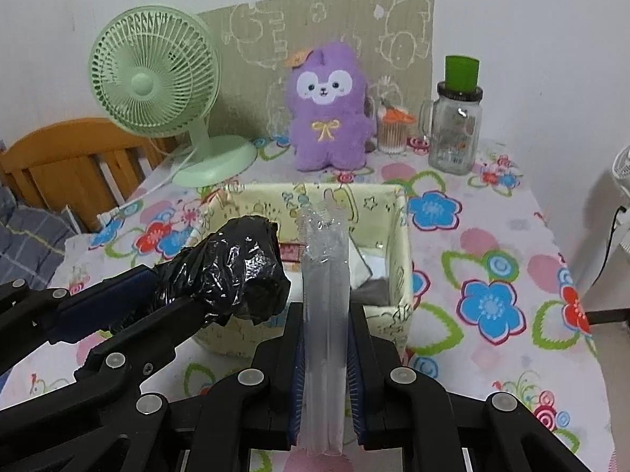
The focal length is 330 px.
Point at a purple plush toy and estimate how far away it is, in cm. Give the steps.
Pixel: (326, 111)
Edges: (289, 109), (365, 104)
Size in the image = sqrt((365 - 289)^2 + (109 - 104)^2) = 76 px
Physical size ≈ 12.4 cm
Distance from the camera = focal length * physical size / size in the image = 330 * 12.4 / 76 = 53.8 cm
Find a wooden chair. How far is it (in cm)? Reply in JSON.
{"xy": [71, 164], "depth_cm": 73.7}
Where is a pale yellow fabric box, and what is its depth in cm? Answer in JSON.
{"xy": [401, 238], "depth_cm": 26.5}
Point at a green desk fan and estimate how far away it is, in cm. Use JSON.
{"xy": [156, 84], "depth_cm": 37.7}
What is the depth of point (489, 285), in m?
0.33
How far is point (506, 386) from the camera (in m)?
0.24
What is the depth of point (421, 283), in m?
0.34
